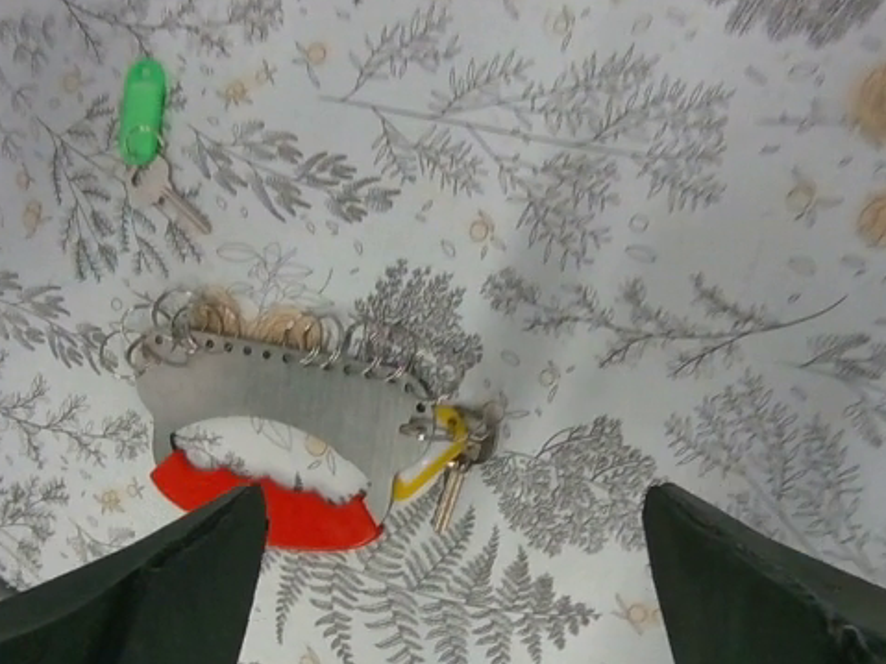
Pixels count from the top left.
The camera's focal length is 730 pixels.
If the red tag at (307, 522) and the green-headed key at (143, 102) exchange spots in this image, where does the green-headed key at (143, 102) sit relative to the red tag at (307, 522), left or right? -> right
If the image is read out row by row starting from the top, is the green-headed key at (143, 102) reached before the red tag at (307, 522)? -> yes
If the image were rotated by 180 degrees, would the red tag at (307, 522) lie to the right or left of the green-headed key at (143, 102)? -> left
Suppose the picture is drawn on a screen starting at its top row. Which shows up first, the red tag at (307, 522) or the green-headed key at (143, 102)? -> the green-headed key
